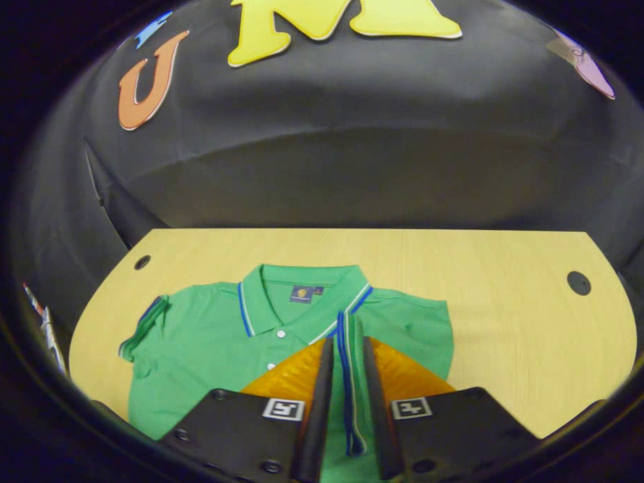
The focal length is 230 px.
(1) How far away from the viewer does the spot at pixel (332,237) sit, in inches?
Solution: 15.1 inches
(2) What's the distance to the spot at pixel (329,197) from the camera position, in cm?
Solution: 36.2 centimeters
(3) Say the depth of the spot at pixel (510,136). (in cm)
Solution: 19.5 centimeters
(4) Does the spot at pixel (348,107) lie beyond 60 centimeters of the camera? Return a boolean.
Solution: false
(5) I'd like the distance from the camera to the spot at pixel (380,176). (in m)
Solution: 0.312 meters
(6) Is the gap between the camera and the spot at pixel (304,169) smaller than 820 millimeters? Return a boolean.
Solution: true
